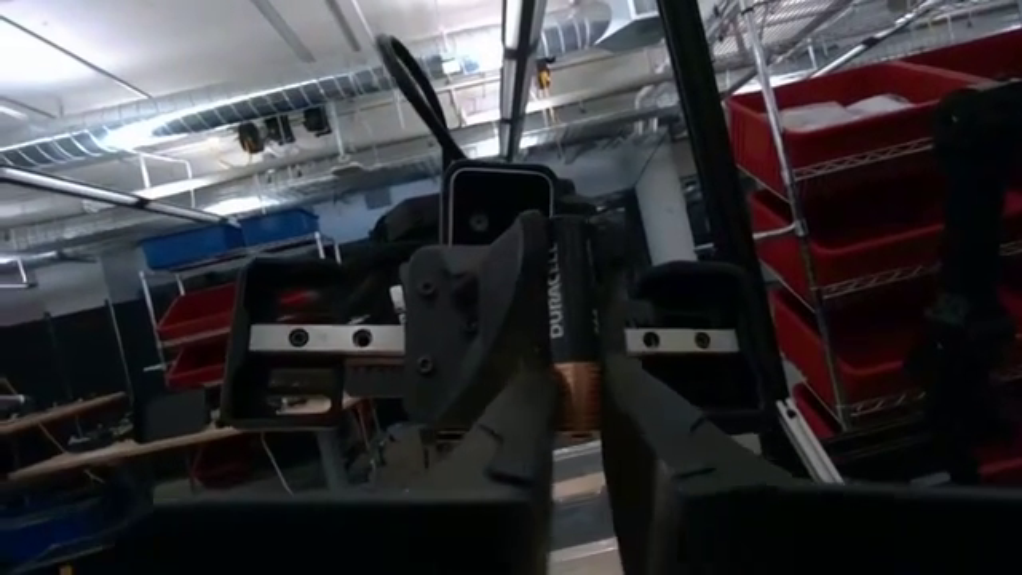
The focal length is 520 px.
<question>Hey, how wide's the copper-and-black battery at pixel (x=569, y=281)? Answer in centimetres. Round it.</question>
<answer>1 cm</answer>
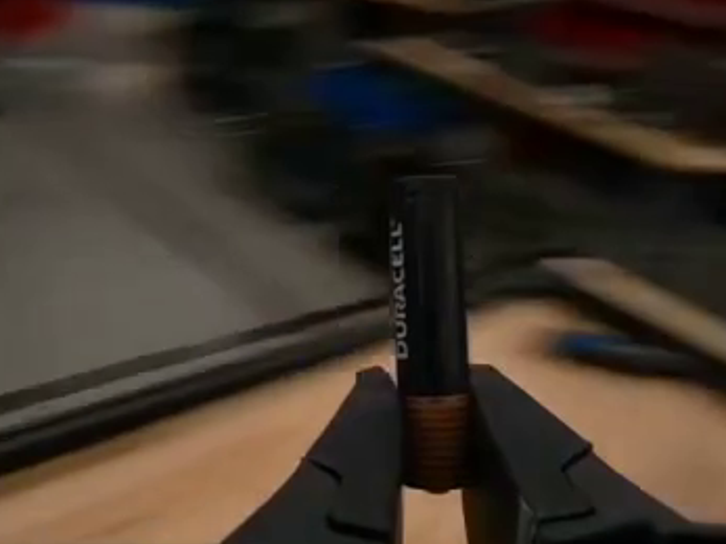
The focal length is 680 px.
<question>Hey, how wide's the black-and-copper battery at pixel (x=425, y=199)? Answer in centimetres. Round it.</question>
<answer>1 cm</answer>
